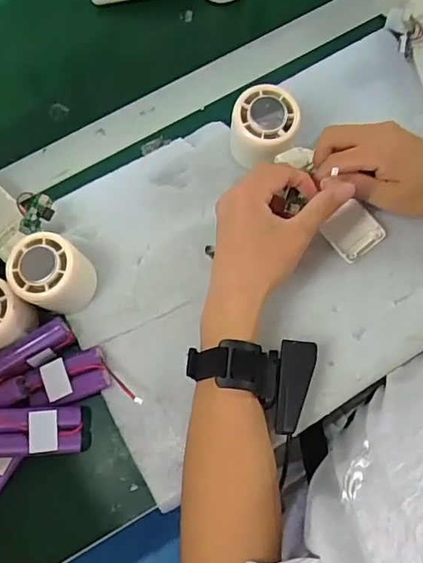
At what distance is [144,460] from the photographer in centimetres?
40.1

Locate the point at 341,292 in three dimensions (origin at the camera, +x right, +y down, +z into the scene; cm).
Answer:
(11.0, 1.0, 43.1)

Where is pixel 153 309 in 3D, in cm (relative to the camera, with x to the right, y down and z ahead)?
(-4.9, 2.4, 43.4)

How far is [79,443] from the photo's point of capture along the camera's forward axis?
0.405 m

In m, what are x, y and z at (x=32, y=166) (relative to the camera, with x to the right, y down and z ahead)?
(-0.170, -0.108, 0.491)

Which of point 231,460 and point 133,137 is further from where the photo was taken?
point 133,137

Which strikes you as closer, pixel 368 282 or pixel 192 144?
pixel 368 282

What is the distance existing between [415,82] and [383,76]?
0.030 m

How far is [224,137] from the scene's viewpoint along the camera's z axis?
1.564 ft

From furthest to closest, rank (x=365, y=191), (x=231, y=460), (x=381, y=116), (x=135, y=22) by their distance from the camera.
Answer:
(x=135, y=22) → (x=381, y=116) → (x=365, y=191) → (x=231, y=460)

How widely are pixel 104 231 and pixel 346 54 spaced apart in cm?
29.0

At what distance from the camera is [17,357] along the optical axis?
0.406 m

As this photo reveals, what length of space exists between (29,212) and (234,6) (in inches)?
12.60

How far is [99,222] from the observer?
18.13 inches

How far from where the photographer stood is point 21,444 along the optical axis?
0.389 meters

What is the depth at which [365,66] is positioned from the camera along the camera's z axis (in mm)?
499

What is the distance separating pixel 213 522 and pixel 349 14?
496 mm

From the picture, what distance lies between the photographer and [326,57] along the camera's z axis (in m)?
0.504

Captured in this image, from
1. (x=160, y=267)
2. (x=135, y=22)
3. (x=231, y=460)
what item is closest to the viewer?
(x=231, y=460)

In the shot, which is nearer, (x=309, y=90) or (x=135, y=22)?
(x=309, y=90)

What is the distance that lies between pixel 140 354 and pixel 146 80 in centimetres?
34.5

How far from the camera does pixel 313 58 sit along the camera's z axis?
0.510m

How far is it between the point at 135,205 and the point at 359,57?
0.858ft
